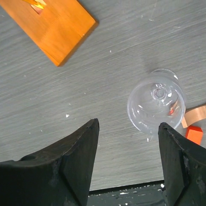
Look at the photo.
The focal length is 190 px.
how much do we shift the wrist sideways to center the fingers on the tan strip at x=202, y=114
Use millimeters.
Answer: 133 right
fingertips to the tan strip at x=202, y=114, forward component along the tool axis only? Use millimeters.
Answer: 118
